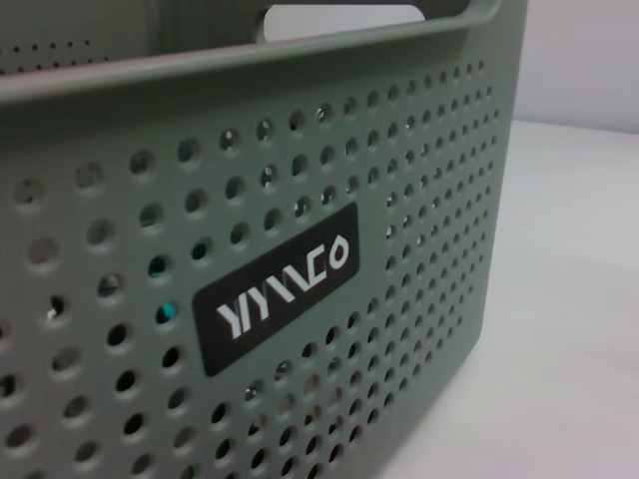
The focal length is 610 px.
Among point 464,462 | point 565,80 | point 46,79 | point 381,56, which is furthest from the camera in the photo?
point 565,80

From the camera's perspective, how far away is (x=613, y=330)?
31.2cm

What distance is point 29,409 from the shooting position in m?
0.104

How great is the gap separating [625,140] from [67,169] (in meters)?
0.673

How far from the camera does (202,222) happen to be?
12.1cm

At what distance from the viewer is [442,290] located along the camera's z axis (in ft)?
0.738

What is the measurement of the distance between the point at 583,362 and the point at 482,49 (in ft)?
0.536

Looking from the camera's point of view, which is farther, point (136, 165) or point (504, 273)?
point (504, 273)

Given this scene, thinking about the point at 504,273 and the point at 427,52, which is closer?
the point at 427,52

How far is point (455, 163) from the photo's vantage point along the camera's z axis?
0.209 metres

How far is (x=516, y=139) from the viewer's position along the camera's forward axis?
0.672 meters

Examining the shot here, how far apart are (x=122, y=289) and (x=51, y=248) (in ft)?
0.053

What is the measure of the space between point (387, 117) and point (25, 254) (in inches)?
3.97

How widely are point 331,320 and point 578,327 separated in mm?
201

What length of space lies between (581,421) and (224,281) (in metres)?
0.189

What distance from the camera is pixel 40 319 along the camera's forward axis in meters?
0.101

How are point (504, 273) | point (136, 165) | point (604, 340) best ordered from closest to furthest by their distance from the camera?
point (136, 165)
point (604, 340)
point (504, 273)

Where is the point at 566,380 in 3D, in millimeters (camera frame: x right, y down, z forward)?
(114, 62, 276)

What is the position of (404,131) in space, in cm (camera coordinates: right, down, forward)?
(2.6, -3.2, 17.4)

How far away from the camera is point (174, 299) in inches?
4.76

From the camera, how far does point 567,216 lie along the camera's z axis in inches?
18.00

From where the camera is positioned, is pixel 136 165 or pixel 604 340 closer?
pixel 136 165

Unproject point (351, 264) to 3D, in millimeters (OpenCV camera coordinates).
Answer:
(11, 6, 167)
